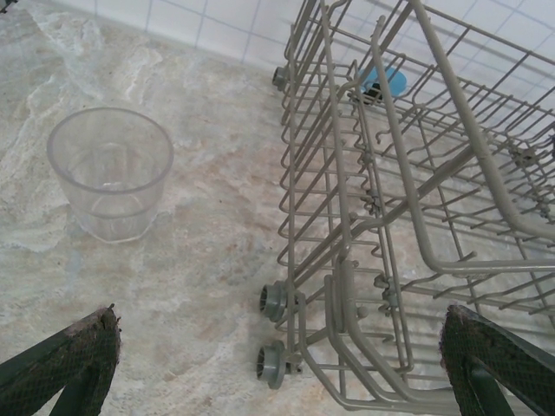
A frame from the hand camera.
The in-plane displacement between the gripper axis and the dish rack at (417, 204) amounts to 6 centimetres right and 1 centimetre up.
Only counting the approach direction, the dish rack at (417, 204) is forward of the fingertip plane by 6 centimetres.
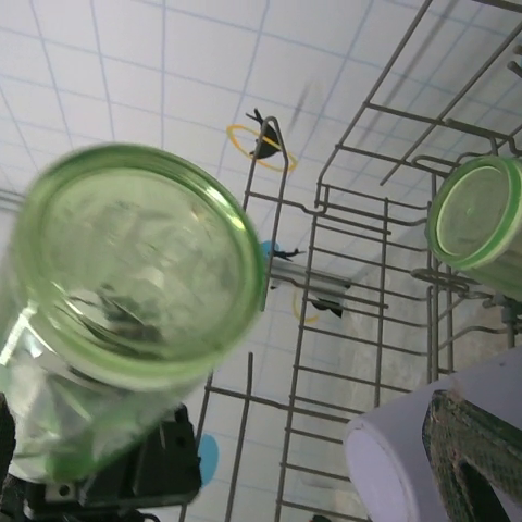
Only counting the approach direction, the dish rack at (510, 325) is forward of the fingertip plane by 20 centimetres.
